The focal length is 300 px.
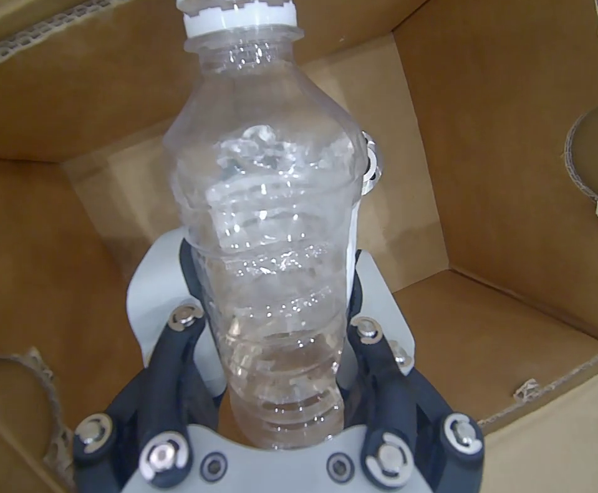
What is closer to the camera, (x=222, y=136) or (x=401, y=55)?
(x=222, y=136)

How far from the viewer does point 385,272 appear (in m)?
0.300

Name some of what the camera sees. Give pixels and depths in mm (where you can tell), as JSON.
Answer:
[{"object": "clear plastic bottle", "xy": [259, 206]}, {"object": "box", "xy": [484, 144], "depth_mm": 225}]

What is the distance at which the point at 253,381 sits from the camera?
0.113 metres

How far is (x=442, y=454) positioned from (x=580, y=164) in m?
0.186

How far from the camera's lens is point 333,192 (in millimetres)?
92

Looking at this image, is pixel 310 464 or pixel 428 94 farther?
pixel 428 94

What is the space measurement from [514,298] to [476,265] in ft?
0.139

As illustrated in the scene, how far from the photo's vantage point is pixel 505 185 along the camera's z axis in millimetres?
222

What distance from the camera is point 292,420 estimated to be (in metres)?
0.119

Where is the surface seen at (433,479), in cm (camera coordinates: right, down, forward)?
(3.1, 5.3, 6.5)

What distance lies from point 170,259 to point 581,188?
0.223 m

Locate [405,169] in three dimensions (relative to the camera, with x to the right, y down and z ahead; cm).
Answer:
(10.0, -7.2, 28.8)

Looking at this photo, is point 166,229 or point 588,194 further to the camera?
point 166,229

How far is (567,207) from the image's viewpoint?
0.606 feet

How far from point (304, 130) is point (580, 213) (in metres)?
0.190

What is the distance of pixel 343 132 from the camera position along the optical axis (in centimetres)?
9.3

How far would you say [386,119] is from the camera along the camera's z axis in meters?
0.277
